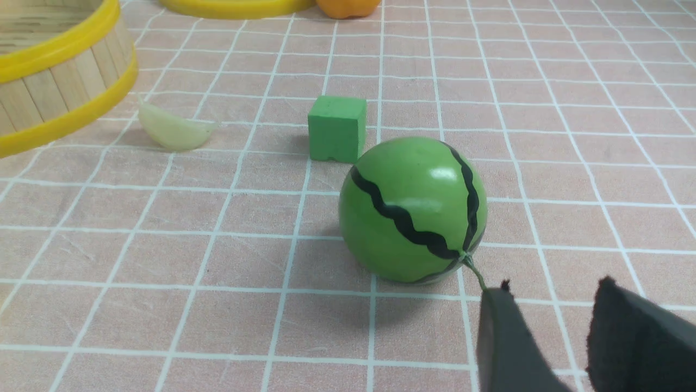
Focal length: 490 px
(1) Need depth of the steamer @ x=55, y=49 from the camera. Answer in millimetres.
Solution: The camera depth at the steamer @ x=55, y=49 is 340 millimetres.
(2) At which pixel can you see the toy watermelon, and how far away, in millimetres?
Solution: x=413, y=209, 226 millimetres
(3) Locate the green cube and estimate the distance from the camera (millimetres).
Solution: x=337, y=128, 330 millimetres
